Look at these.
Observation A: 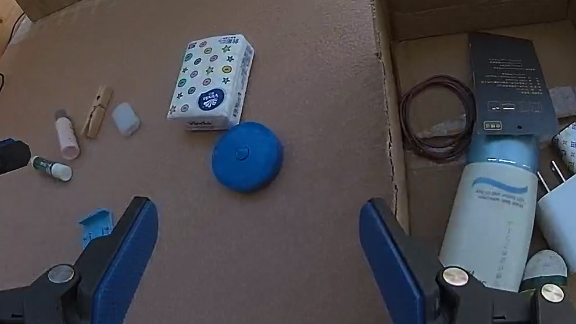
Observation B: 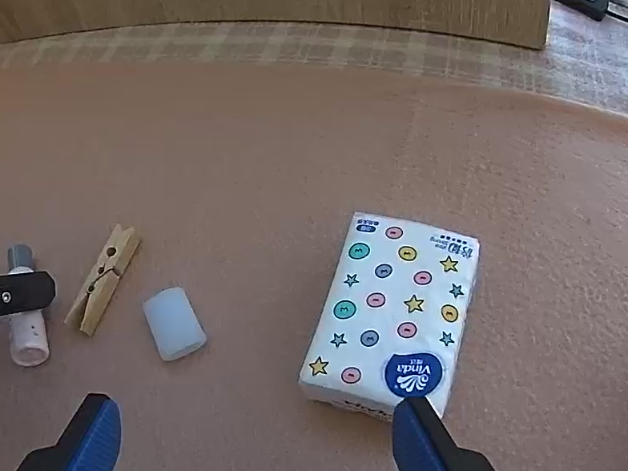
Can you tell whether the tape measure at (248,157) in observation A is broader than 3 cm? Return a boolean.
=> true
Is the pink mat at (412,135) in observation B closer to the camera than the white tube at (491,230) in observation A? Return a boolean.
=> false
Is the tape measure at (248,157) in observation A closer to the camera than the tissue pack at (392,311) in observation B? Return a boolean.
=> false
